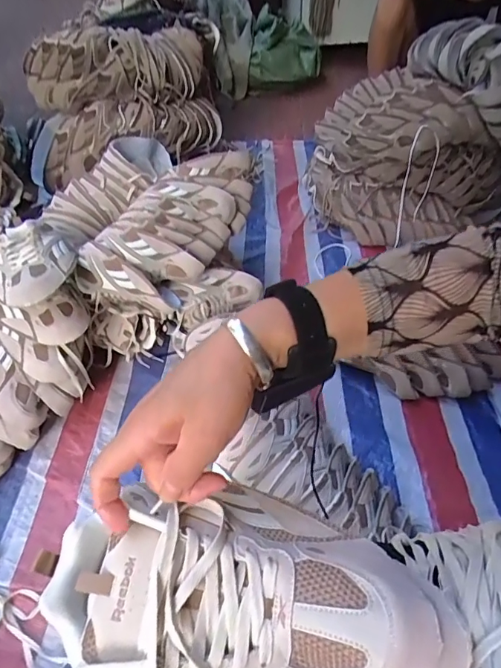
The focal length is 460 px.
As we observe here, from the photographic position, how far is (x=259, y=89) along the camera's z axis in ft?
6.964

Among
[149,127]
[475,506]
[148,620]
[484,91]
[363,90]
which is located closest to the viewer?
[148,620]

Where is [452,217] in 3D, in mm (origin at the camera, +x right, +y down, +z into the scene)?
(545, -314, 1236)

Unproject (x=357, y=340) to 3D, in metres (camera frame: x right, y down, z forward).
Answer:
(0.073, 0.004, 0.314)

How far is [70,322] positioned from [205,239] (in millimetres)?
356

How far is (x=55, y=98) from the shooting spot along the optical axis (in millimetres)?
1236

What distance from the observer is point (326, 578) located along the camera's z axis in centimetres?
28.0

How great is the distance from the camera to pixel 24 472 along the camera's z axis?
34.49 inches

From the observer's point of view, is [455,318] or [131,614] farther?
[455,318]

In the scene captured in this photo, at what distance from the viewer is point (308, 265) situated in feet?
4.315

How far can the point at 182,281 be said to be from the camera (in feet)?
3.305

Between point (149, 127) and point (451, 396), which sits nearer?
point (451, 396)

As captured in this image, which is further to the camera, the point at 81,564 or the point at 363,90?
the point at 363,90

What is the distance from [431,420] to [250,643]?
0.764m

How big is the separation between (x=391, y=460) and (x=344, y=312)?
2.134ft

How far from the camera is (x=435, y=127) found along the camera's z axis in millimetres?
1047

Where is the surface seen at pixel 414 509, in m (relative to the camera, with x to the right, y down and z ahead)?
(0.282, 0.301, 0.787)

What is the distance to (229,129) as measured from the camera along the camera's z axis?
2576 millimetres

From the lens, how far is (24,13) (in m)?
1.436

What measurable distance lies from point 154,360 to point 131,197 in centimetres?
39.8

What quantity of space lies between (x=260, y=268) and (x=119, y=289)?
534 millimetres

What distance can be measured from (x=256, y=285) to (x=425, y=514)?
0.585 metres

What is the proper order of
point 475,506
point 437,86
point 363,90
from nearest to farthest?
point 475,506, point 437,86, point 363,90
